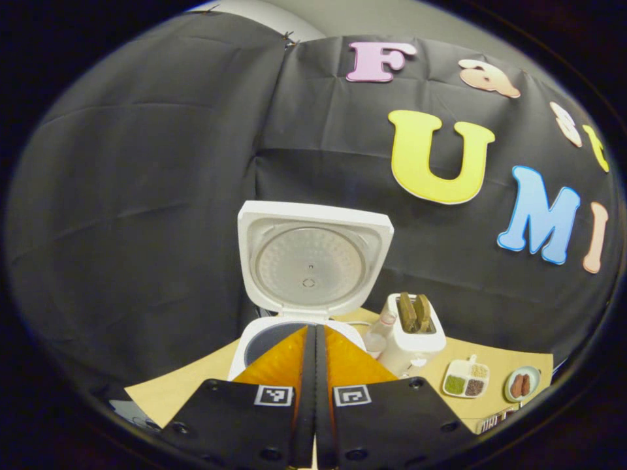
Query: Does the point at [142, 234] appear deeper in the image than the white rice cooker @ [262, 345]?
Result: Yes.
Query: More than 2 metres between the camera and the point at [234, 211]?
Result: No.
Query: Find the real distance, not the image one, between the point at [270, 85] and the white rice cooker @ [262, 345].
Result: 1.099 metres.
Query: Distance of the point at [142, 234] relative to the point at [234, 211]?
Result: 0.379 metres.
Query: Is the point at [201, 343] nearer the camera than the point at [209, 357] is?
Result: No.
